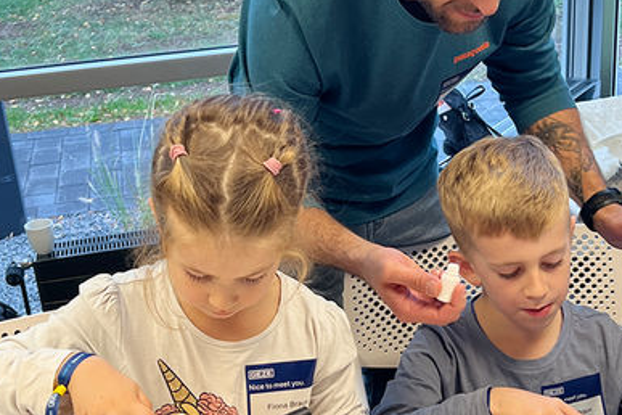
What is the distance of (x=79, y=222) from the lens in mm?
3731

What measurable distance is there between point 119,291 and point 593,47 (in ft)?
12.4

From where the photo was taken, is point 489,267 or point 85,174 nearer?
point 489,267

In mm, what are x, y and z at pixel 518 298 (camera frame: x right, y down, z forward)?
(323, 141, 1479)

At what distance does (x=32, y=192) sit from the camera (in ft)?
12.1

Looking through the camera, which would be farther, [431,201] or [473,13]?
[431,201]

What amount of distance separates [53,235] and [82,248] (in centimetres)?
14

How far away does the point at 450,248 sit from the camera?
6.38ft

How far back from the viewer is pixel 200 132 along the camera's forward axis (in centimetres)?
131

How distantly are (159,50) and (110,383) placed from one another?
263cm

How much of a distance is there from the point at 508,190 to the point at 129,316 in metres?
0.60

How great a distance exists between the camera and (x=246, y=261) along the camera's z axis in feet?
4.08

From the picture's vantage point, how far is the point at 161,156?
1319mm

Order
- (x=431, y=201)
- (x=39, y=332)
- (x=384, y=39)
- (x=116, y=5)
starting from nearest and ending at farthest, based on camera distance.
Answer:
(x=39, y=332)
(x=384, y=39)
(x=431, y=201)
(x=116, y=5)

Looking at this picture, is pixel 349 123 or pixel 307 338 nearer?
pixel 307 338

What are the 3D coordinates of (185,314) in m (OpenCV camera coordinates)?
(-0.18, 0.16, 1.39)

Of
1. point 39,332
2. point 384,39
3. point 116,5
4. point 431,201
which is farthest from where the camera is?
point 116,5

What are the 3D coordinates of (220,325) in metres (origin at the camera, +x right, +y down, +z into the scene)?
(-0.13, 0.17, 1.39)

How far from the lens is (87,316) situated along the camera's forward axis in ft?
4.46

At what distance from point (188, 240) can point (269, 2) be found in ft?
1.72

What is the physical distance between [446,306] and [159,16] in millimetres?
2341

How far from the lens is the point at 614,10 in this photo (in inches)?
181

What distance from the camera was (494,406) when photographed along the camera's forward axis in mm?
1312
